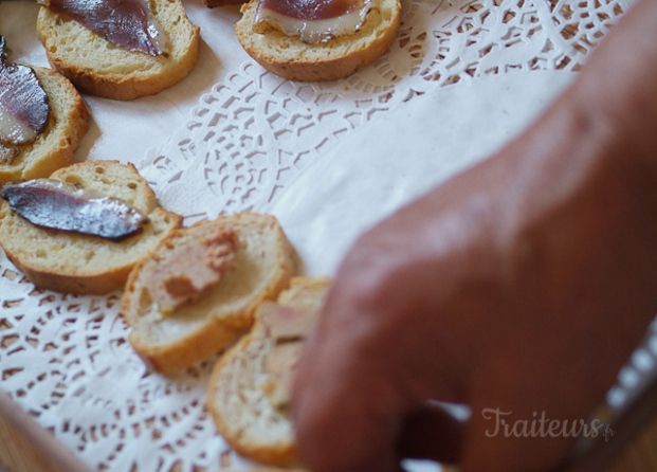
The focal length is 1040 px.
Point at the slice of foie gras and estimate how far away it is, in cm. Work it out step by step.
Position in the image: (284, 348)
Endpoints: (277, 409), (290, 306)
Apparent span = sqrt((290 - 277)^2 + (409 - 306)^2) = 104 px
True span: about 3.0 cm
Distance = focal length * true span / apparent span = 1040 * 3.0 / 104 = 30.0 cm
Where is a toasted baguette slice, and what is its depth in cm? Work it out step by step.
Position in the image: (248, 389)
Endpoints: (239, 453), (292, 279)
Apparent span = sqrt((292 - 239)^2 + (453 - 279)^2) = 182 px
True span: about 5.3 cm
Distance = focal length * true span / apparent span = 1040 * 5.3 / 182 = 30.3 cm
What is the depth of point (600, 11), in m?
0.38
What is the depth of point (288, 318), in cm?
30.9
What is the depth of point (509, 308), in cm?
23.4
